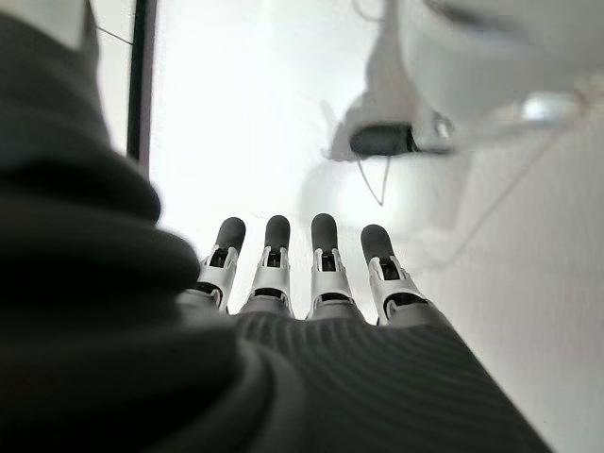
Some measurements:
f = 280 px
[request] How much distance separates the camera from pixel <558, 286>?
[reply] 17.3 in
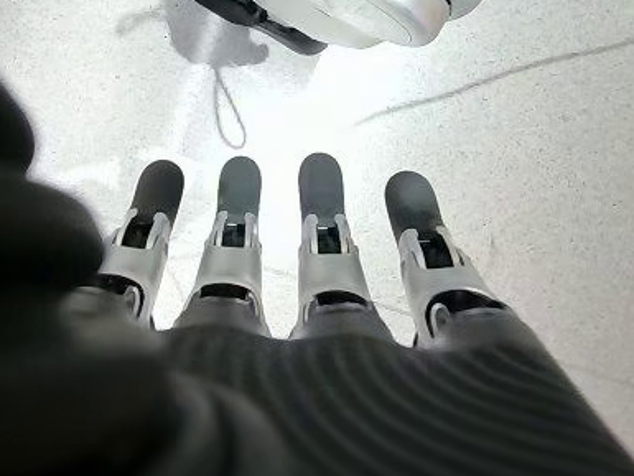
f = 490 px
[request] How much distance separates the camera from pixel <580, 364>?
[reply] 24.1 in
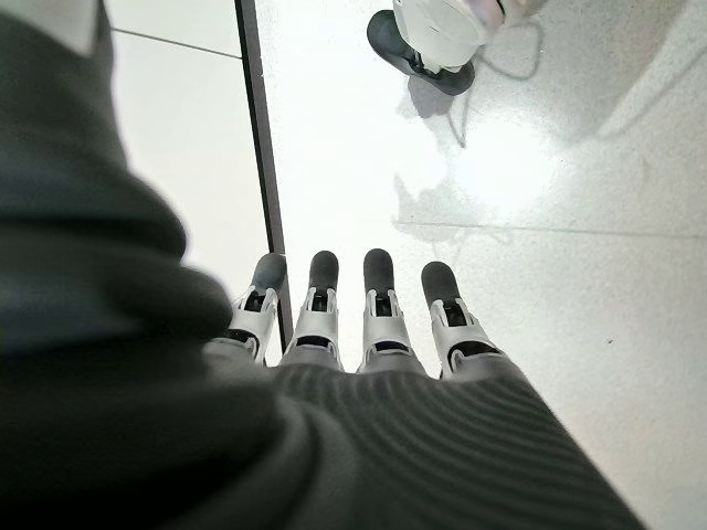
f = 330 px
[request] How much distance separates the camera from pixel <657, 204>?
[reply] 17.9 in
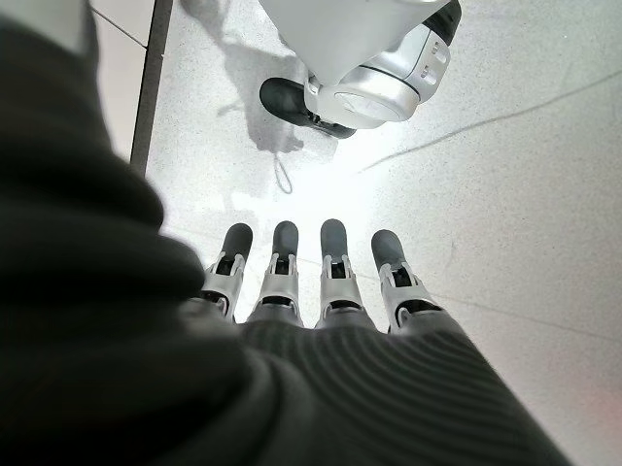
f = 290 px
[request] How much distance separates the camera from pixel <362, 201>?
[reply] 21.3 in
